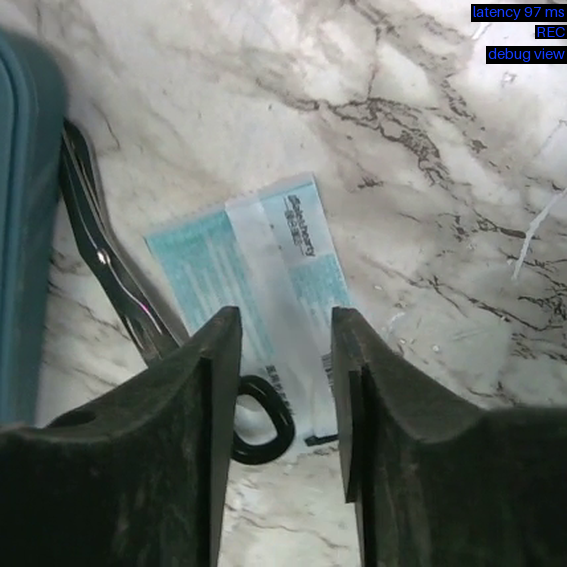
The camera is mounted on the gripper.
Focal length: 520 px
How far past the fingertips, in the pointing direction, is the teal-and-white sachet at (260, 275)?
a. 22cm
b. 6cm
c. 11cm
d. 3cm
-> d
